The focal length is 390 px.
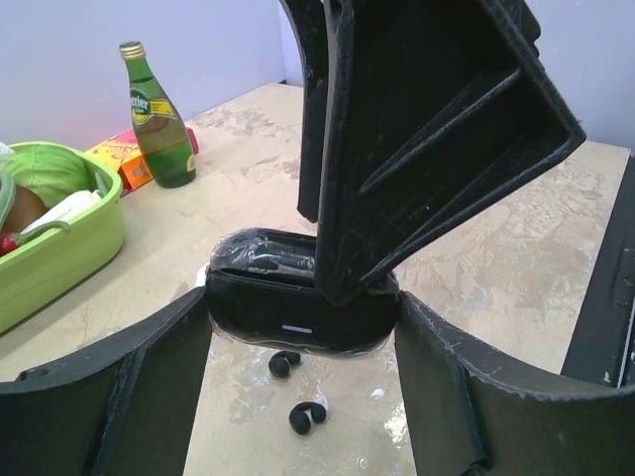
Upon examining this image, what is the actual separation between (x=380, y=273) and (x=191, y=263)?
0.353 metres

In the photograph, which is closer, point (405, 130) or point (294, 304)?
point (405, 130)

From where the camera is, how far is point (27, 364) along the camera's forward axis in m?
0.347

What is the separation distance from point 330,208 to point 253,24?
83.8 cm

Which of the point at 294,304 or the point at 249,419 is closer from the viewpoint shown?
the point at 294,304

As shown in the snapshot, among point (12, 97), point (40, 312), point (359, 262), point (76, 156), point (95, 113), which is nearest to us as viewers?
point (359, 262)

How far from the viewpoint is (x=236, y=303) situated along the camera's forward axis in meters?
0.127

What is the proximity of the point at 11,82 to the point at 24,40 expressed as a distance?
0.056 metres

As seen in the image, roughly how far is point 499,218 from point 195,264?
0.347 metres

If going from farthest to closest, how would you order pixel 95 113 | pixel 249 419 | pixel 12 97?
1. pixel 95 113
2. pixel 12 97
3. pixel 249 419

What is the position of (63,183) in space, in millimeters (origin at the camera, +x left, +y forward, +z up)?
(281, 435, 61)

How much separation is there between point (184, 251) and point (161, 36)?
16.94 inches

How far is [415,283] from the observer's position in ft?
1.252

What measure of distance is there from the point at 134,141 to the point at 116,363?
0.596 metres

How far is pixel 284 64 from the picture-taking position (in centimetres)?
92.2

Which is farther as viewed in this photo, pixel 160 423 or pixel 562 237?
pixel 562 237

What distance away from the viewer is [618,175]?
1.624 ft

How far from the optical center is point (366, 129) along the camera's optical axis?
0.102 metres

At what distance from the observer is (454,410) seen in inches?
3.32

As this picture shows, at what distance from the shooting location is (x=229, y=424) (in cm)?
28.9

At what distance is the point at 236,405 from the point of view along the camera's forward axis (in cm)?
30.0

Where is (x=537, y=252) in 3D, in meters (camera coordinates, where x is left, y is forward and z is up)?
(-0.227, 0.400, -0.015)

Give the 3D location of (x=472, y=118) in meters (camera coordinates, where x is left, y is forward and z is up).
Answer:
(-0.040, 0.101, 0.031)
